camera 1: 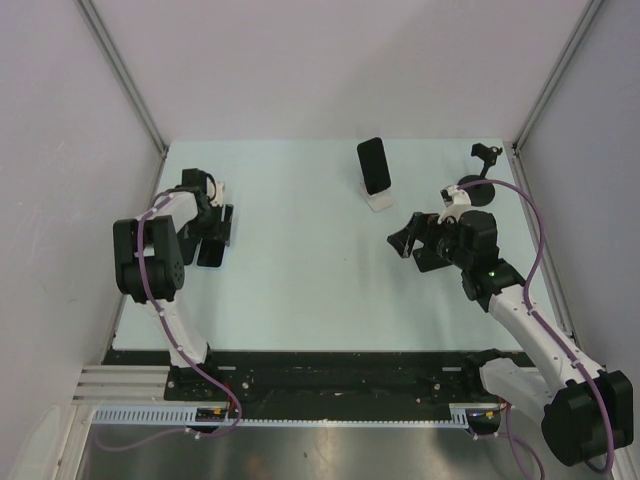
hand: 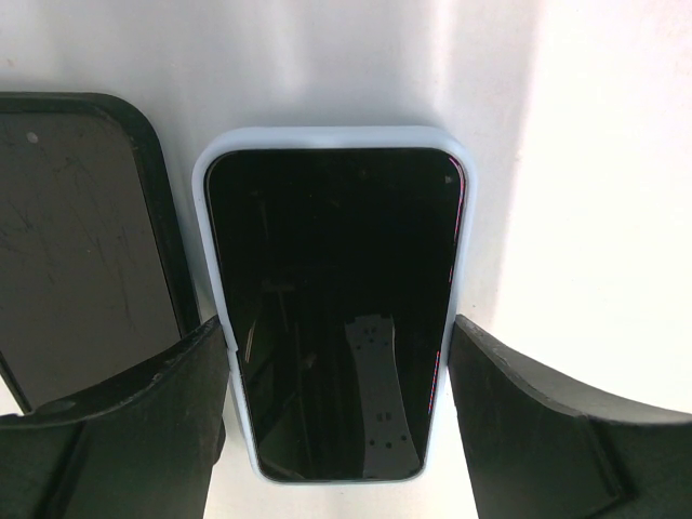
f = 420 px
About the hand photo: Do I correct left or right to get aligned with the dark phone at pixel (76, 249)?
left
